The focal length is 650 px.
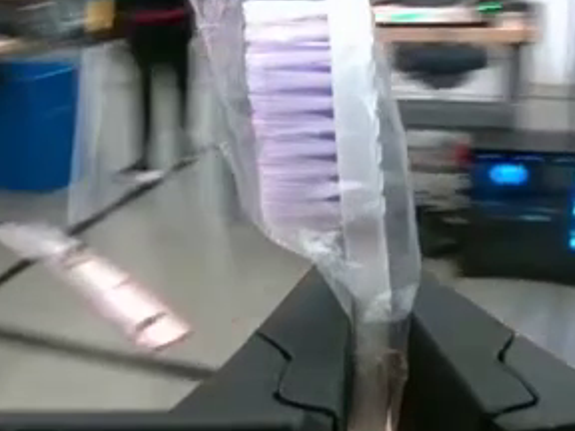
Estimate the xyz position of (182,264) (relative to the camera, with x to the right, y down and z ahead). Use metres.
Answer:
(-0.401, 0.184, 2.499)

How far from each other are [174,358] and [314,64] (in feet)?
6.32

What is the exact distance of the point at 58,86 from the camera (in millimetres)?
3115

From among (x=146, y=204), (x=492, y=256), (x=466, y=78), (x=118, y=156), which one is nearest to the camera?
(x=492, y=256)

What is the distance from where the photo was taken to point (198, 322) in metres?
2.10

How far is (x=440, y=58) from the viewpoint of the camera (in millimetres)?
2701

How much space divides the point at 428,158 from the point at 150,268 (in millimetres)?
1212

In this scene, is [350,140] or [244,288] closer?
[350,140]

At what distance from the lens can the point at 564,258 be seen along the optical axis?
2.17 metres

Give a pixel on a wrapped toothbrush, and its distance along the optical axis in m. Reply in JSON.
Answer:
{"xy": [306, 86], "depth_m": 0.080}

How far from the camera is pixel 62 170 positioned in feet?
10.64

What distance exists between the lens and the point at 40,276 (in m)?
2.46

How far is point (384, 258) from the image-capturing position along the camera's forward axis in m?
0.08

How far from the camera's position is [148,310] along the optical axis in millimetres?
2188

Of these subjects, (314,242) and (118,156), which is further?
(118,156)

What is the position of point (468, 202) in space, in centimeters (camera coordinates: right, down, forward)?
(63.0, -4.8, 222.6)

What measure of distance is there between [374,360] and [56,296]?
7.820 ft

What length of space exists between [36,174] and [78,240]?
61.9 cm
